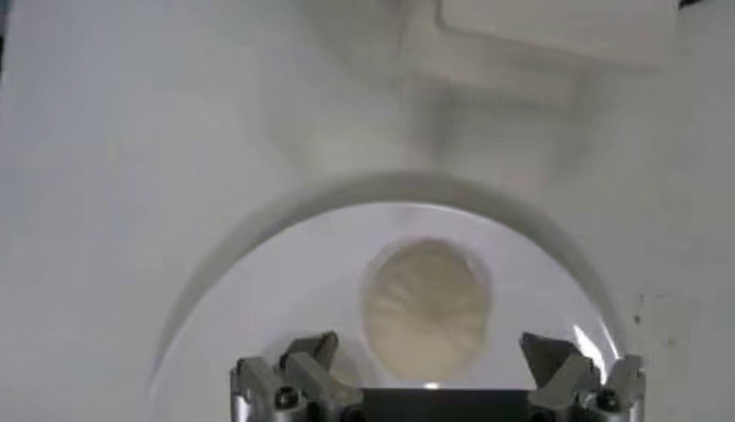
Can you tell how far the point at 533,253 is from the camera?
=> 30.7 cm
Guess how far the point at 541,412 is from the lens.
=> 14.3 cm
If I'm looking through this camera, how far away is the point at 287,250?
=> 29.6 cm
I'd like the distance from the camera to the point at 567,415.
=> 14.3 cm
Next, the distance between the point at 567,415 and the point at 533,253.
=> 17.4 cm
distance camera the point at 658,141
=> 32.9 cm
